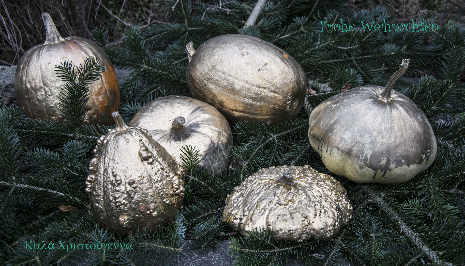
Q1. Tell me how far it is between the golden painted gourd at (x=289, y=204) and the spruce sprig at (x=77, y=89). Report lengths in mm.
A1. 358

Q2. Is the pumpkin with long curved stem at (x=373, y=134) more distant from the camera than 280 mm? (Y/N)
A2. Y

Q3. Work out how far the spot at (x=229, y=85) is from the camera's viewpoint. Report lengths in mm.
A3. 655

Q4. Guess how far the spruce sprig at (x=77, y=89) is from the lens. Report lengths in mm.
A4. 589

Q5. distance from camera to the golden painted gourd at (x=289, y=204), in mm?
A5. 518

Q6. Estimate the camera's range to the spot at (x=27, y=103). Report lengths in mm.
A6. 647

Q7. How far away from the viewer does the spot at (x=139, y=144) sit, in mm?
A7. 495

